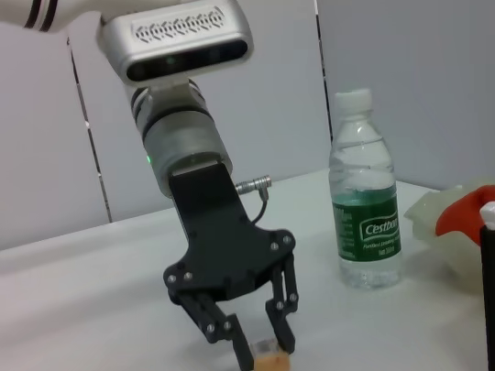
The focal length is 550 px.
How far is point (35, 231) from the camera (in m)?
0.855
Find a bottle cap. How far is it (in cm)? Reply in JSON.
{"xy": [355, 102], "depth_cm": 47.4}
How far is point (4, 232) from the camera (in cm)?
83.7
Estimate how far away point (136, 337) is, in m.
0.485
